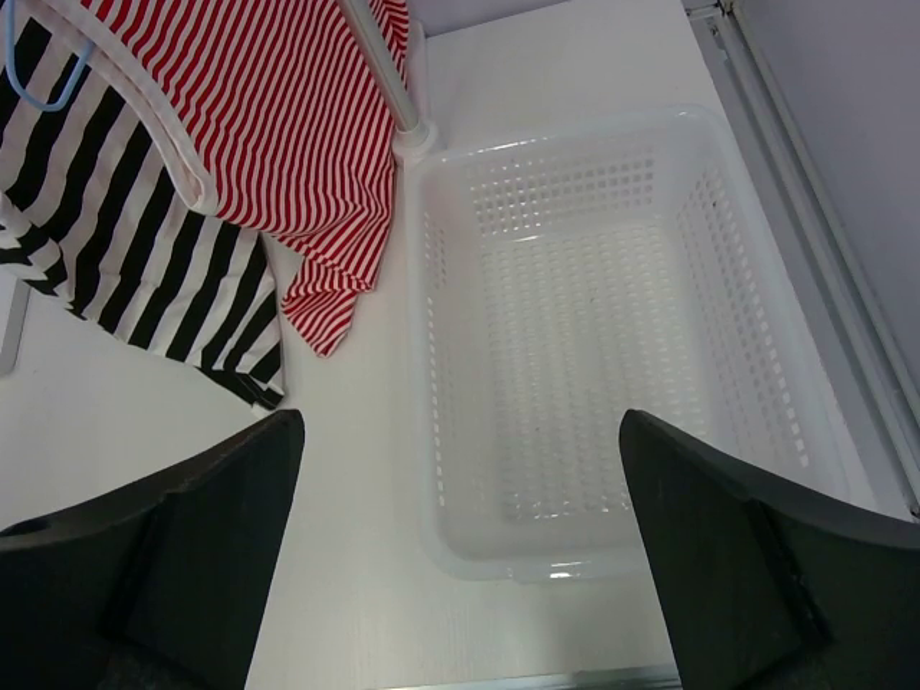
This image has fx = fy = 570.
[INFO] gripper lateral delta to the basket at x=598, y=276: 12.8 centimeters to the right
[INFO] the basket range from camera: 52.8 centimeters
